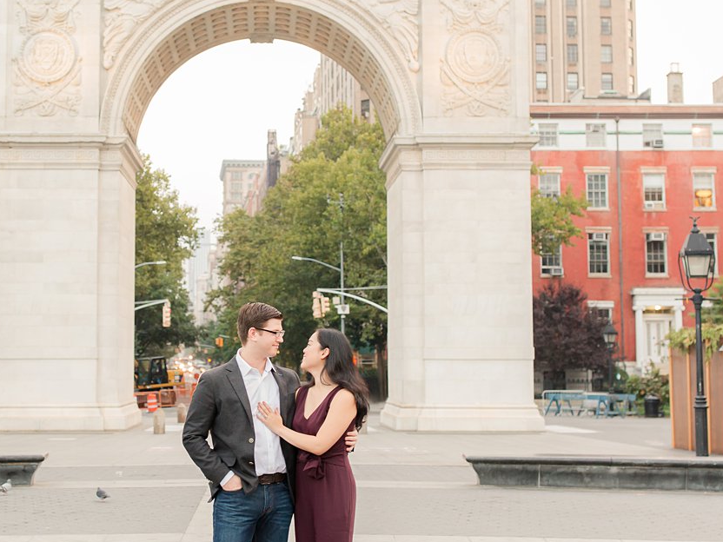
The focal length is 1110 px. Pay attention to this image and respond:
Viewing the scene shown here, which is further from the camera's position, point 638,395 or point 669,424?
point 638,395

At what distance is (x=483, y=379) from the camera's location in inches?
1071

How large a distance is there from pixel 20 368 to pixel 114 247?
12.3ft

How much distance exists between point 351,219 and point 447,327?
87.8 feet

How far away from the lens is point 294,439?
19.5 feet

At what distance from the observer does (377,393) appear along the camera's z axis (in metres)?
62.3

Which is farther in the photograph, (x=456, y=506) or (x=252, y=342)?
(x=456, y=506)

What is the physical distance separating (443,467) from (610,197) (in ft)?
138

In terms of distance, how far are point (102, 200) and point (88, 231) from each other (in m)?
0.93

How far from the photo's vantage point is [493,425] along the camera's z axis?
26.9m

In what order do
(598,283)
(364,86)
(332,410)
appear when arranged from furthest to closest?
(598,283), (364,86), (332,410)

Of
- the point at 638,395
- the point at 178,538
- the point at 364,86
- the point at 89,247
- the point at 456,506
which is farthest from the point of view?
the point at 638,395

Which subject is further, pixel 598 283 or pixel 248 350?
pixel 598 283

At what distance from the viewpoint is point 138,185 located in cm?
5812

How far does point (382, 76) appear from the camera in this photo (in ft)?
94.1

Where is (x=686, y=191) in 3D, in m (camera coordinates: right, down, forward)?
(16.59, -4.08, 58.59)

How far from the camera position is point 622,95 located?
66714mm

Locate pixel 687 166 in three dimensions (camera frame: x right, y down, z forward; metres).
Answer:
(16.68, -5.39, 58.74)

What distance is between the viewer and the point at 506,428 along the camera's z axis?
2694cm

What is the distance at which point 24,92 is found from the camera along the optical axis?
27.0 metres

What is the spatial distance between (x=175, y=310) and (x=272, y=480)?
65.4 metres

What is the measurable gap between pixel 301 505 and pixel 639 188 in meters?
54.7

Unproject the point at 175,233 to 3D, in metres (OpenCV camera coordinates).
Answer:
(-10.06, -2.04, 59.39)
